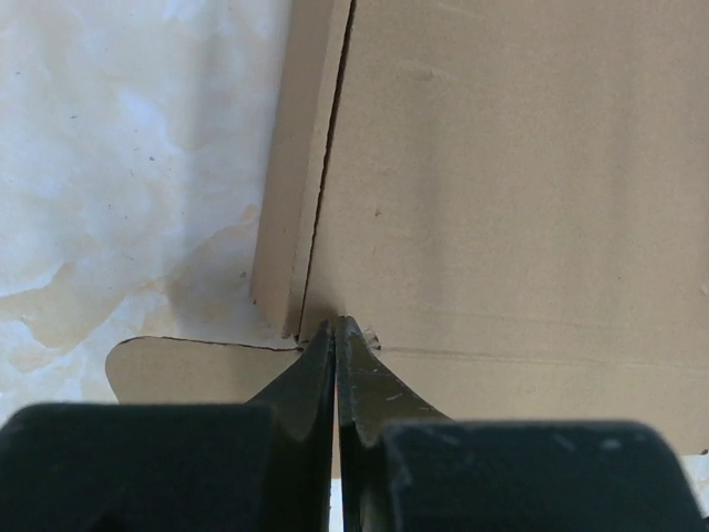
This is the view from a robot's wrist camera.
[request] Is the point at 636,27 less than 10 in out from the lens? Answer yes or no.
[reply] yes
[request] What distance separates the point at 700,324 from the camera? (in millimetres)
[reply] 233
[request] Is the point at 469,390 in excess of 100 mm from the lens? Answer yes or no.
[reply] yes
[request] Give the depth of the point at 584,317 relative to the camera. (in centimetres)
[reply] 20.5
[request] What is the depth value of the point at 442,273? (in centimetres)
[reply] 17.7
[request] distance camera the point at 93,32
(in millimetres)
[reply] 162
